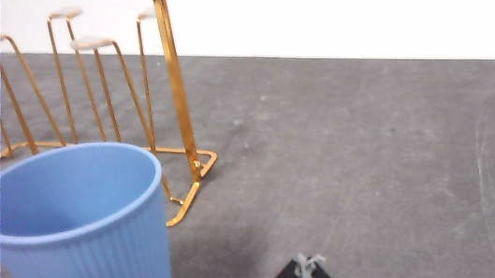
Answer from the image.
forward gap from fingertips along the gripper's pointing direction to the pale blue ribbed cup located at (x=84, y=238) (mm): 40
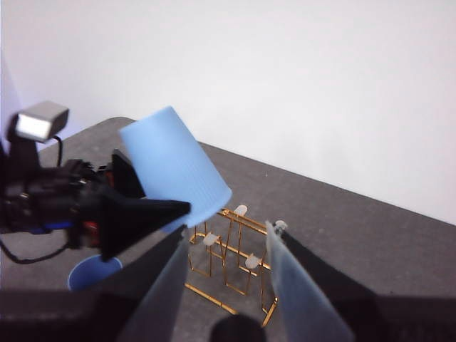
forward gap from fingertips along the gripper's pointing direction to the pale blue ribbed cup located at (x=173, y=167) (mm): 199
